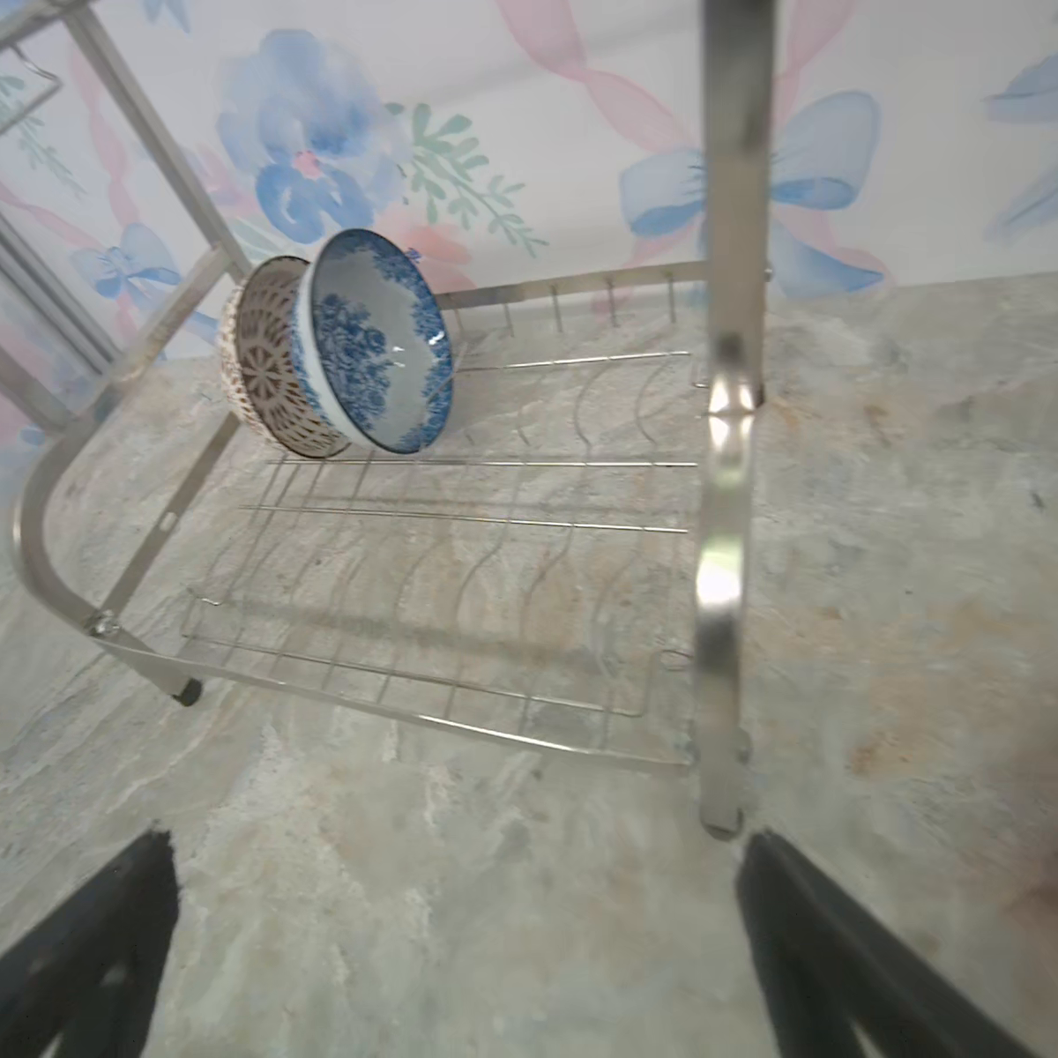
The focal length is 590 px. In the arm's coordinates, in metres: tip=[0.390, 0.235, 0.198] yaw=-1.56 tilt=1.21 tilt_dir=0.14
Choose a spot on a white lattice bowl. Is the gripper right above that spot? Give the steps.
White lattice bowl: pixel (259, 376)
Going straight down, the gripper lands at: (623, 997)
Offset right in the picture ≈ -0.143 m
Offset up in the picture ≈ 0.255 m
Picture right, in the arm's axes = (cos(yaw), sin(yaw)) = (cos(-1.56), sin(-1.56)) = (0.011, -1.000)
Picture up, in the arm's axes = (-sin(yaw), cos(yaw)) = (1.000, 0.011)
Move = offset right * picture right + offset up * picture up = -0.143 * (0.011, -1.000) + 0.255 * (1.000, 0.011) = (0.253, 0.146) m
Target = tip + move = (0.390, 0.235) + (0.253, 0.146) = (0.643, 0.381) m
Distance to move = sqrt(0.253^2 + 0.146^2) = 0.292 m
Lined up (within 0.02 m)? 0.292 >= 0.02, so no
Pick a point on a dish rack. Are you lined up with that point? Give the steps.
Dish rack: pixel (495, 585)
Going straight down, the gripper lands at: (623, 997)
Offset right in the picture ≈ -0.044 m
Offset up in the picture ≈ 0.183 m
Picture right, in the arm's axes = (cos(yaw), sin(yaw)) = (cos(-1.56), sin(-1.56)) = (0.011, -1.000)
Picture up, in the arm's axes = (-sin(yaw), cos(yaw)) = (1.000, 0.011)
Move = offset right * picture right + offset up * picture up = -0.044 * (0.011, -1.000) + 0.183 * (1.000, 0.011) = (0.183, 0.046) m
Target = tip + move = (0.390, 0.235) + (0.183, 0.046) = (0.573, 0.281) m
Distance to move = sqrt(0.183^2 + 0.046^2) = 0.189 m
Lined up (within 0.02 m)? 0.189 >= 0.02, so no
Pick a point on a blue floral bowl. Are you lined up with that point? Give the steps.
Blue floral bowl: pixel (371, 354)
Going straight down, the gripper lands at: (623, 997)
Offset right in the picture ≈ -0.094 m
Offset up in the picture ≈ 0.296 m
Picture right, in the arm's axes = (cos(yaw), sin(yaw)) = (cos(-1.56), sin(-1.56)) = (0.011, -1.000)
Picture up, in the arm's axes = (-sin(yaw), cos(yaw)) = (1.000, 0.011)
Move = offset right * picture right + offset up * picture up = -0.094 * (0.011, -1.000) + 0.296 * (1.000, 0.011) = (0.295, 0.097) m
Target = tip + move = (0.390, 0.235) + (0.295, 0.097) = (0.685, 0.332) m
Distance to move = sqrt(0.295^2 + 0.097^2) = 0.311 m
Lined up (within 0.02 m)? 0.311 >= 0.02, so no
